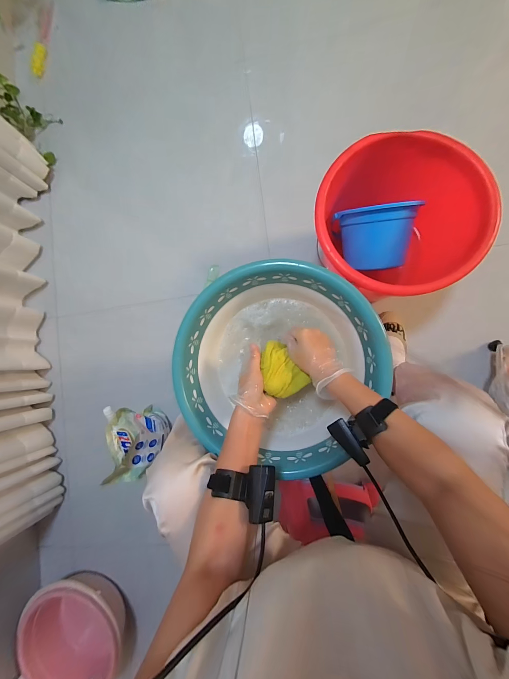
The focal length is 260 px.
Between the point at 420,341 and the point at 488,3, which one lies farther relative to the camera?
the point at 488,3

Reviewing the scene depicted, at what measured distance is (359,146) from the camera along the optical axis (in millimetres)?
551

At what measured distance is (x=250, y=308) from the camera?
57.7cm

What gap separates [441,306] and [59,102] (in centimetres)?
161.5

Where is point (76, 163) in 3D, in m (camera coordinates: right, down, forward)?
(-0.691, -0.683, 1.030)

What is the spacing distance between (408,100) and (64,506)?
7.642ft

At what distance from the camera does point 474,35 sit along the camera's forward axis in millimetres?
1057

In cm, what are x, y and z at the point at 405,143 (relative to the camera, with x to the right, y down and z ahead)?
(31.4, -40.5, 54.8)

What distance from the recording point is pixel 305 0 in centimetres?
129.8

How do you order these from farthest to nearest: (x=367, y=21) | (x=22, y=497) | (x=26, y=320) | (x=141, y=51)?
(x=367, y=21) > (x=141, y=51) > (x=26, y=320) > (x=22, y=497)

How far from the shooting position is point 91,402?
1008mm

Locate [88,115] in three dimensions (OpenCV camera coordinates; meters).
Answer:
(-0.657, -0.884, 1.044)

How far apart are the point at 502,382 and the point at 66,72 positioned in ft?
6.15

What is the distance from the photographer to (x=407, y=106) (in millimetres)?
1334

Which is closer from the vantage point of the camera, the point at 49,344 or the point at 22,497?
the point at 22,497

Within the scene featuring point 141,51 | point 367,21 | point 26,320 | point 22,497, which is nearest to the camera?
point 22,497

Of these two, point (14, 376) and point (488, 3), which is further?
point (488, 3)

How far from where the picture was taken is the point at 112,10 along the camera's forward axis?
106.1cm

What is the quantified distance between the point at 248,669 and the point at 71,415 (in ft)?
3.41

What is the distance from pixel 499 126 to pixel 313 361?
4.174ft

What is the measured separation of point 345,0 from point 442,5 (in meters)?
0.46

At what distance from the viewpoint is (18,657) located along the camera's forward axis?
79.0cm

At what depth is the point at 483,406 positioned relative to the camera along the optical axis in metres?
0.34
